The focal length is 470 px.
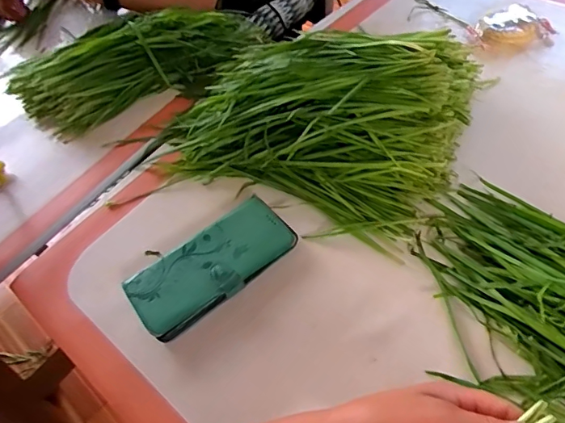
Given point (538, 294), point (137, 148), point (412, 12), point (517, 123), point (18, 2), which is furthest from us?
point (18, 2)

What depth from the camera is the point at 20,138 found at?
2.111ft

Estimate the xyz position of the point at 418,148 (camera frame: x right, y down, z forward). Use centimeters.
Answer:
(13.2, -6.1, 45.5)

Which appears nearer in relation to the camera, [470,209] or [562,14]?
[470,209]

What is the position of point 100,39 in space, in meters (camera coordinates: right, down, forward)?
(-0.235, -0.222, 0.620)

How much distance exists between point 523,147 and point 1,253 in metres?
0.58

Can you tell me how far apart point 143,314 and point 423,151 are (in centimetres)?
30.4

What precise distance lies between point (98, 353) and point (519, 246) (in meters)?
0.41

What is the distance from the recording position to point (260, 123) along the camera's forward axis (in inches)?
19.89

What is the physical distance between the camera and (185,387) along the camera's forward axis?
411 millimetres

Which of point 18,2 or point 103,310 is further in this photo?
point 18,2

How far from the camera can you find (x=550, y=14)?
0.65 meters

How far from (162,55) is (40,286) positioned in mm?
341

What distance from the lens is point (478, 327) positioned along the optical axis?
0.40 m

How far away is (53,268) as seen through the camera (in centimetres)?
50.2

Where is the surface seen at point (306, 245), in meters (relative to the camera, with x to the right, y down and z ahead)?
(0.024, 0.033, 0.469)

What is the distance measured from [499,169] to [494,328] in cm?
18.6

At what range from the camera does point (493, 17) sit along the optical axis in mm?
635

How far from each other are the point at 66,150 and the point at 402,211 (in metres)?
0.42

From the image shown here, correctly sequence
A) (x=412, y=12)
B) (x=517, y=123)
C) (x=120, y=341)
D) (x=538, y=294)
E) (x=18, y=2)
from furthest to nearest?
(x=18, y=2)
(x=412, y=12)
(x=517, y=123)
(x=120, y=341)
(x=538, y=294)

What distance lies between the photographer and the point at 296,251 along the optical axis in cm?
46.6

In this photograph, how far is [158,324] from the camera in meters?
0.42

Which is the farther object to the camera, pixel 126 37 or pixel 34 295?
pixel 126 37
